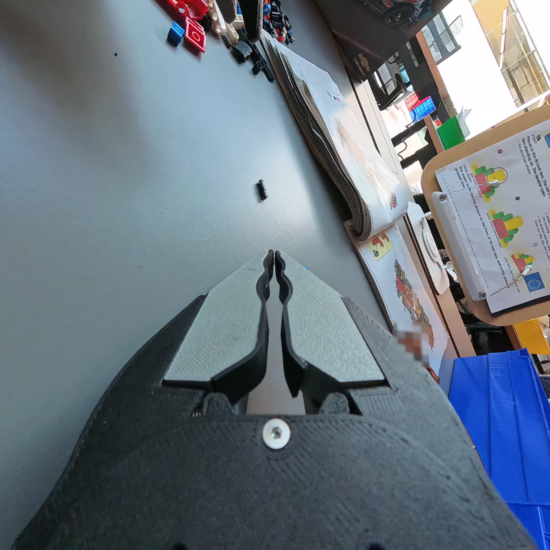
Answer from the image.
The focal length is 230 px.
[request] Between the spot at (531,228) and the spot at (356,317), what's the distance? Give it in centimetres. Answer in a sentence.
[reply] The actual distance between the spot at (531,228) and the spot at (356,317) is close to 52.8 cm.
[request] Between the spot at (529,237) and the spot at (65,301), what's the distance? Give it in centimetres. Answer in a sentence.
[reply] The actual distance between the spot at (529,237) and the spot at (65,301) is close to 61.7 cm.
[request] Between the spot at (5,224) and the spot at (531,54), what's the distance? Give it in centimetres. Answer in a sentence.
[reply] The actual distance between the spot at (5,224) and the spot at (531,54) is close to 732.5 cm.
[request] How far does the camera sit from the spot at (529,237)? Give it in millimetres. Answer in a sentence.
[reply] From the viewpoint of this photo, the spot at (529,237) is 402 mm away.
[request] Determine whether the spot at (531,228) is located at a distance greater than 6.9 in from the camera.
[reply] Yes
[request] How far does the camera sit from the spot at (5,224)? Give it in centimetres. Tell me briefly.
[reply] The depth of the spot at (5,224) is 9.0 cm.
